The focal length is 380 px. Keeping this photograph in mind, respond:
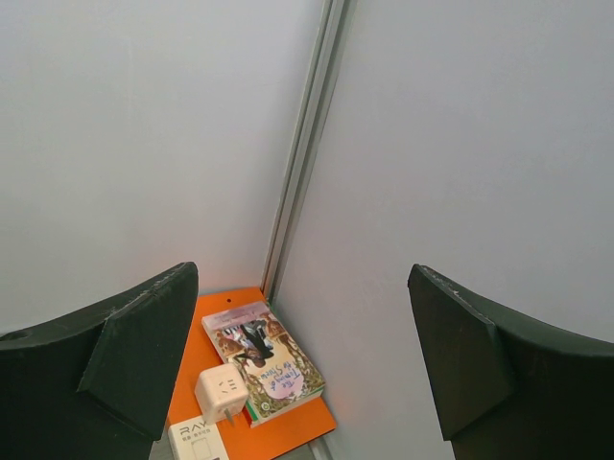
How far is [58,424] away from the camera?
0.232ft

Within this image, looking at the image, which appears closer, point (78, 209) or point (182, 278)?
point (182, 278)

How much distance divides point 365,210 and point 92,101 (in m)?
0.36

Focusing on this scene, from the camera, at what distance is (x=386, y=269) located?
0.47 meters

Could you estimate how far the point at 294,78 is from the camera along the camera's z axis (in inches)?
21.38

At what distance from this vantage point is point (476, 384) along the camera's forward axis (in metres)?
0.09

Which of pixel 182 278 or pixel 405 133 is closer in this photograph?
pixel 182 278

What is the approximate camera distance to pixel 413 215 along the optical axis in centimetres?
42.6

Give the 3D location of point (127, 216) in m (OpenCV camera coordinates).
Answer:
(-0.272, -0.020, 0.561)

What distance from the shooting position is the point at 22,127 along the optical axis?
43.7 cm

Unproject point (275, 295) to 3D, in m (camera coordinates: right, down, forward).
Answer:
(-0.067, 0.136, 0.771)

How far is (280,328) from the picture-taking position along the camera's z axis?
2.241 ft

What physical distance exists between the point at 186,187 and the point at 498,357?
21.80 inches

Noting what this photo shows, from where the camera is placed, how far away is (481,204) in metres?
0.35

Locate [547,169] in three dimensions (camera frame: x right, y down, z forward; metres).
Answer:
(0.192, -0.049, 0.300)

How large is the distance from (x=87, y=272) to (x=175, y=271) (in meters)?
0.55

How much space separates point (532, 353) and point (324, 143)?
0.53m

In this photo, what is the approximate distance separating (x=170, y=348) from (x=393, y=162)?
0.38 m

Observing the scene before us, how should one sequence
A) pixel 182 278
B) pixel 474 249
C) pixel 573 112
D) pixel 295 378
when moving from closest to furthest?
pixel 182 278, pixel 573 112, pixel 474 249, pixel 295 378

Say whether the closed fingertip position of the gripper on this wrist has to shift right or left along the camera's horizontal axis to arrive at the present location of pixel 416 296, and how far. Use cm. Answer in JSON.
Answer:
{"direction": "right", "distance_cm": 4.4}

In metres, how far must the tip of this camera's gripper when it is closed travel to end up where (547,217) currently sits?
0.25

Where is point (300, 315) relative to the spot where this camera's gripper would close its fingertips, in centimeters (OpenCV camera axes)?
(-1.1, 13.9, 53.1)

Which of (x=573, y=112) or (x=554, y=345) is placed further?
(x=573, y=112)

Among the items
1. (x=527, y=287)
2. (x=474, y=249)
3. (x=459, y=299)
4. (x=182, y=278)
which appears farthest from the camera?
(x=474, y=249)

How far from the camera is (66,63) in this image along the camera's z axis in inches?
16.45

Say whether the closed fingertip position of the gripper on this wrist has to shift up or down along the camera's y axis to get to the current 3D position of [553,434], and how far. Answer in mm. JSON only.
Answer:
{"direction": "down", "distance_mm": 18}

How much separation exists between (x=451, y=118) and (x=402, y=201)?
0.11 metres
